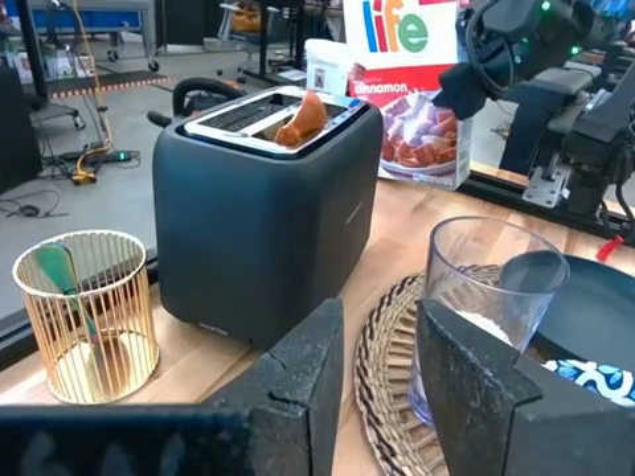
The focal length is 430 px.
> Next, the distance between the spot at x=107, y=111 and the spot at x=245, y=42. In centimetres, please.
224.2 cm.
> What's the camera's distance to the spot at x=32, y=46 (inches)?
120.1 in.
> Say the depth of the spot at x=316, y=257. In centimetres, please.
34.0 cm.
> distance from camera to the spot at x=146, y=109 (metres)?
3.602 m.
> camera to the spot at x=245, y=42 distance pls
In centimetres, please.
508.7 cm.
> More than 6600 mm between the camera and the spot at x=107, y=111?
No.
